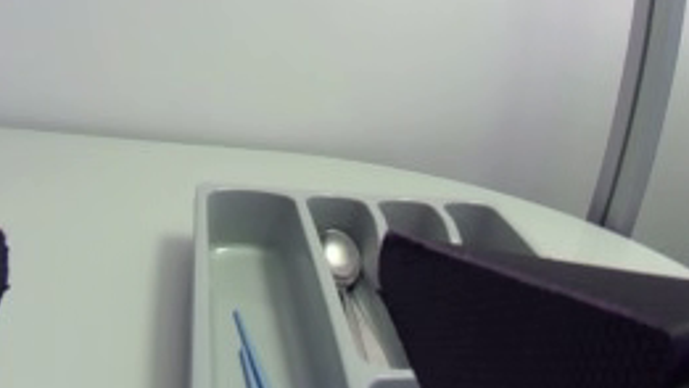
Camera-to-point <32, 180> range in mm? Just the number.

573

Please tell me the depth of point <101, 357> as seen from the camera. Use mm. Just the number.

357

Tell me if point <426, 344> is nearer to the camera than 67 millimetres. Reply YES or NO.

NO.

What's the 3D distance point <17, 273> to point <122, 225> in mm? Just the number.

129

